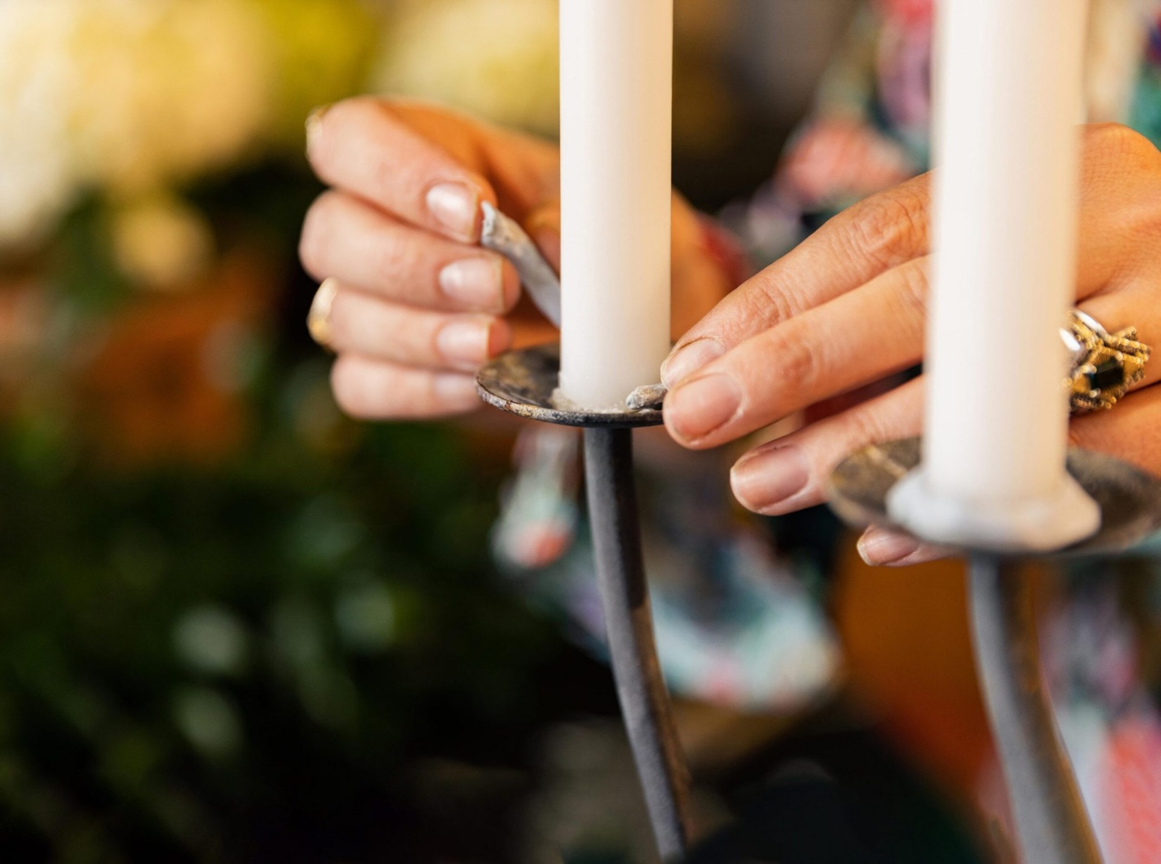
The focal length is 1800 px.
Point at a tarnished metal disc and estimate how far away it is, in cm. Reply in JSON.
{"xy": [539, 386], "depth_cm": 36.9}
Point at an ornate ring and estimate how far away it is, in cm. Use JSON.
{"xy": [1102, 363], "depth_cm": 37.8}
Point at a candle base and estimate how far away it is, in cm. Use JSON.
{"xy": [994, 518], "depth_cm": 28.6}
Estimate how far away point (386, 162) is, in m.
0.544
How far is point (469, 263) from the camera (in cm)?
52.7
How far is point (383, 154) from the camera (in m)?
0.546
